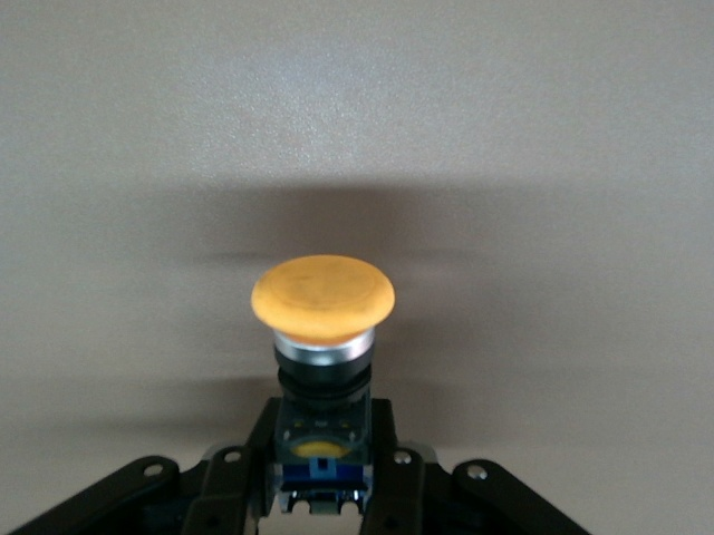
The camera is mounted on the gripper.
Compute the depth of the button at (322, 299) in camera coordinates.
around 11.8cm

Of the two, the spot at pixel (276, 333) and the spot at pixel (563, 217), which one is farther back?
the spot at pixel (563, 217)

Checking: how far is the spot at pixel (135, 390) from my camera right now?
around 17.5cm

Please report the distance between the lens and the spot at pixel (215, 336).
around 17.0cm

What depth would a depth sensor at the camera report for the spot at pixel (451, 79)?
around 15.0cm

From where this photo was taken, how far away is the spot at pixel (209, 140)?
around 15.4cm

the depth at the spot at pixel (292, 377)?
around 12.5cm

